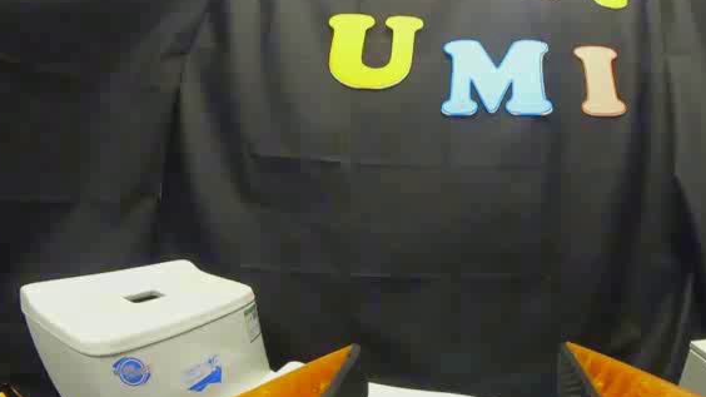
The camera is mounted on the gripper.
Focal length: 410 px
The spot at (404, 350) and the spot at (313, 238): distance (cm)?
48.3
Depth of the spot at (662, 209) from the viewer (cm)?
105.4
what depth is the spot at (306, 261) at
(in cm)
125.3
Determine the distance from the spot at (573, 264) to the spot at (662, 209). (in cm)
37.6
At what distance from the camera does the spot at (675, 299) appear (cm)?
96.0
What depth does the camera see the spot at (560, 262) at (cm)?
115.6
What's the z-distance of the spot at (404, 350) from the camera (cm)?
120.0
